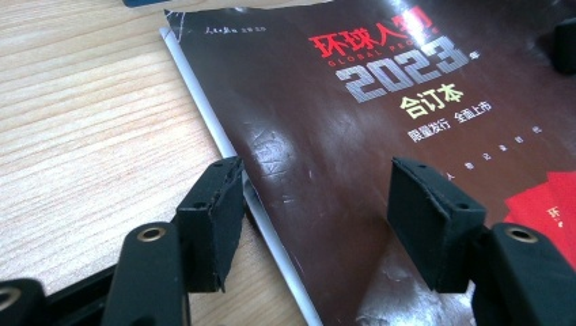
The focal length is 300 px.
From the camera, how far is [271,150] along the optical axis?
119 mm

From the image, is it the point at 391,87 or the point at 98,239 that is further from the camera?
the point at 391,87

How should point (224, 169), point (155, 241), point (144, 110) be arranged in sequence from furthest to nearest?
point (144, 110) > point (224, 169) > point (155, 241)

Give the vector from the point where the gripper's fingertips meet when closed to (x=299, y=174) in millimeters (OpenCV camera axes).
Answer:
(-5, -3, 2)

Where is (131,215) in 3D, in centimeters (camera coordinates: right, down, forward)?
(-5.5, 1.8, 10.3)

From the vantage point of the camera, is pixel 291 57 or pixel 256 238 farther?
pixel 291 57

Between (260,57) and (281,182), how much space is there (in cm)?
6.9

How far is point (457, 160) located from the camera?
5.15 inches

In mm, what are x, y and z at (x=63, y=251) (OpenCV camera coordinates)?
(-72, 28, 93)

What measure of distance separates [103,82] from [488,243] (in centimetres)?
15.2

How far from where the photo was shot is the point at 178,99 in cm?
13.2

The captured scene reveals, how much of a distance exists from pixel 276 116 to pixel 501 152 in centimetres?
10.7

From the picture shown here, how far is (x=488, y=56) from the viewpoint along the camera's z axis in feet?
0.585

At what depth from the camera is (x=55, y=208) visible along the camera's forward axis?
0.327 ft

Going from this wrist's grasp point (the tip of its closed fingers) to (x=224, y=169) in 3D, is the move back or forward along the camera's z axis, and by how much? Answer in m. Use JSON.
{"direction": "back", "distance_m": 0.029}

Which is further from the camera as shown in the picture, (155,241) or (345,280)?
(345,280)

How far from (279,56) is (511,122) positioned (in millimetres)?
123

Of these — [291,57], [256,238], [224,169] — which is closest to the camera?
[224,169]

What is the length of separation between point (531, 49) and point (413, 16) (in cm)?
8.0

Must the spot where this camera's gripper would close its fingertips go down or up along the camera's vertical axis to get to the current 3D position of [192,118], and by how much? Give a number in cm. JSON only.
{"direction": "up", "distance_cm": 2.7}

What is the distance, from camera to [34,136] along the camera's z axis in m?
0.112

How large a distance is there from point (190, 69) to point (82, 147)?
55mm

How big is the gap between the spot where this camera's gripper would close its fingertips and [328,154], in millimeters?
16

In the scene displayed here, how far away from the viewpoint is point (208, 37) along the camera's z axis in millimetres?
147

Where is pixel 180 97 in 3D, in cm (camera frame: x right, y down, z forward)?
(-4.9, -3.0, 13.3)

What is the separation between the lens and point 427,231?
73mm

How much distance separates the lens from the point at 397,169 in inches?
3.53
